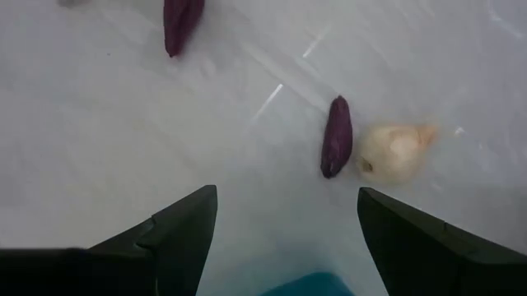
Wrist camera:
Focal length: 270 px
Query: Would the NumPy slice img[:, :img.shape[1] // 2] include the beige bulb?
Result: no
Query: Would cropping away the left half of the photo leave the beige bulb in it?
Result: yes
